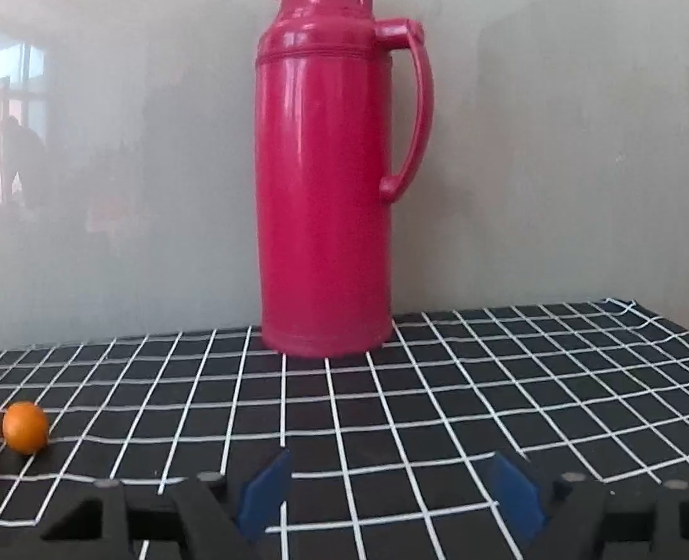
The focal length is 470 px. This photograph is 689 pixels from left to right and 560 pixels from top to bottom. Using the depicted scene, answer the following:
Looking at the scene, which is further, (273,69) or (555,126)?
(555,126)

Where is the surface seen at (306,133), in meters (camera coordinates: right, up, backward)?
(-0.035, 0.130, -0.403)

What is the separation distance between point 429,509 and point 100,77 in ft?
1.780

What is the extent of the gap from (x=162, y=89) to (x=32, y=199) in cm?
20.4

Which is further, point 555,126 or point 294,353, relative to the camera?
point 555,126

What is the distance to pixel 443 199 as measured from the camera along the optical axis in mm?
544

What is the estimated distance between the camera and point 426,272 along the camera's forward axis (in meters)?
0.561

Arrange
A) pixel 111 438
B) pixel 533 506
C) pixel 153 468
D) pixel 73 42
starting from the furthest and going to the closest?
pixel 73 42, pixel 111 438, pixel 153 468, pixel 533 506

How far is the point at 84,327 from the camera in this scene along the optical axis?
52.1 centimetres

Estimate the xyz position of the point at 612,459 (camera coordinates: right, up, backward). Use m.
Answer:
(0.181, -0.118, -0.265)

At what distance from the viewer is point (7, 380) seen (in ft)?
1.307

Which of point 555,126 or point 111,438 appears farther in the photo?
point 555,126

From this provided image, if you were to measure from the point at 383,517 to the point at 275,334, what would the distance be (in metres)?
0.251

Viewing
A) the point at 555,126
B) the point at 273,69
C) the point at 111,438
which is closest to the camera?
the point at 111,438

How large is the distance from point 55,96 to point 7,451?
39.5 cm

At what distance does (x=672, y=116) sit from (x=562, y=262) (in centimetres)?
30.1

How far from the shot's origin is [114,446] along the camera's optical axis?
300 millimetres

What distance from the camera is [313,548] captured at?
0.707 ft

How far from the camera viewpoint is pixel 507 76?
1.692 ft

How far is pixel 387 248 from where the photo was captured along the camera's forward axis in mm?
453

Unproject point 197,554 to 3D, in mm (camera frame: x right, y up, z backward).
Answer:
(-24, -41, -61)

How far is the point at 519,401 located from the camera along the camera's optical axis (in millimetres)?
349

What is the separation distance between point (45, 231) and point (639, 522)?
60.6 centimetres
